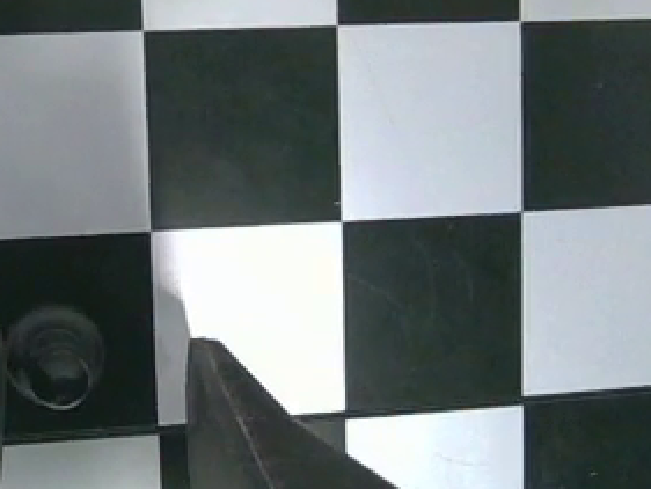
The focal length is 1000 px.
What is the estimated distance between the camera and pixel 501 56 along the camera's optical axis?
0.17 m

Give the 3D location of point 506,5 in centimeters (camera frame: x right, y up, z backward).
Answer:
(2.9, 3.9, -17.3)

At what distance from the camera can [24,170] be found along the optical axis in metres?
0.15

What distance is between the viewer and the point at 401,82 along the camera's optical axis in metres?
0.17

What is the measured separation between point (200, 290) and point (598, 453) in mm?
77

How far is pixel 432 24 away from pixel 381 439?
69 millimetres

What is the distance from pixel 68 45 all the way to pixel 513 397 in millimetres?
96

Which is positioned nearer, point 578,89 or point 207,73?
point 207,73

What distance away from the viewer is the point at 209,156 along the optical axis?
6.27 inches

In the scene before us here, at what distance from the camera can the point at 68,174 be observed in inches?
5.99

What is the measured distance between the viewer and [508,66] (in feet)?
0.57

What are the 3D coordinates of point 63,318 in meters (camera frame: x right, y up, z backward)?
(-0.041, -0.012, -0.153)

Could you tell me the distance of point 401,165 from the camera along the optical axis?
0.558 ft

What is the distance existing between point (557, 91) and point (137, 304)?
7.9cm

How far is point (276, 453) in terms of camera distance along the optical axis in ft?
0.32

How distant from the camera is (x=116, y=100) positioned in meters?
0.15

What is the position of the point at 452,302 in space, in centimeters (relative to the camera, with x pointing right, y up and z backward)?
(2.0, -1.0, -17.5)
